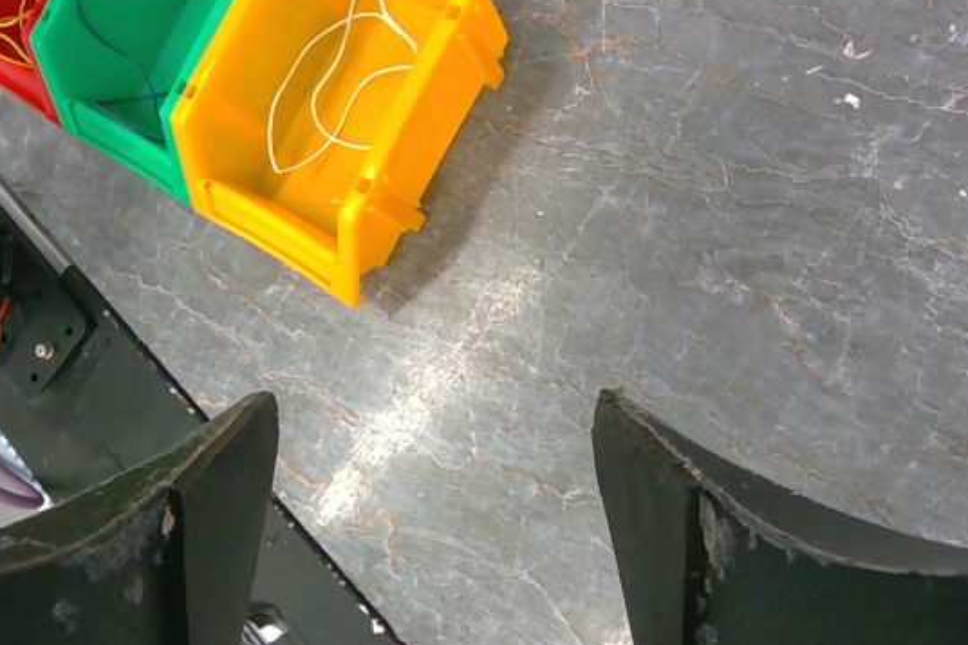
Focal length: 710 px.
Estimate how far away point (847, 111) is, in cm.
33.1
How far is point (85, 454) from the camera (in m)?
0.448
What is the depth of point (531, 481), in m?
0.359
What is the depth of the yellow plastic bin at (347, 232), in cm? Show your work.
Real size ≈ 12.9 cm
Edges: (226, 16), (450, 141)
Apparent size = √((450 - 226)² + (141 - 16)²) = 257 px
Depth = focal length × real size / apparent size = 710 × 12.9 / 257 = 35.6 cm
